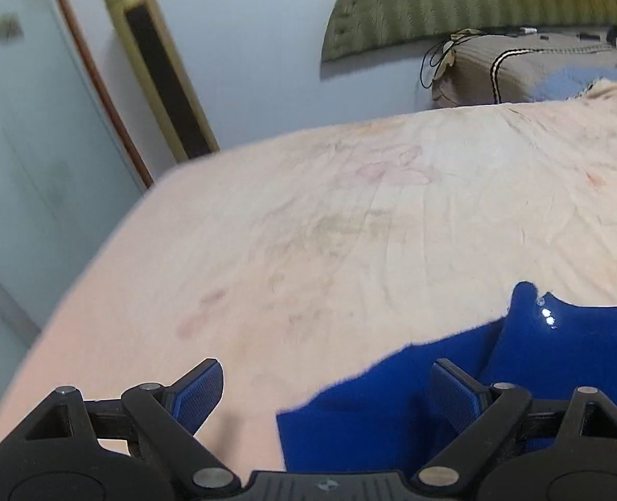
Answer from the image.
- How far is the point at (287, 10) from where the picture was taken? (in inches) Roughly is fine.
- 40 inches
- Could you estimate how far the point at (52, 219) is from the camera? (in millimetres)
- 823 millimetres
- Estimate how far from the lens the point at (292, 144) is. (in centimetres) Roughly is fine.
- 51 centimetres
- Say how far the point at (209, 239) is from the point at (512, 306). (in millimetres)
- 282 millimetres
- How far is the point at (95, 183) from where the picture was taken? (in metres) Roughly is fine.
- 1.04 metres
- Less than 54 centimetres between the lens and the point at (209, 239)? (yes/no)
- yes
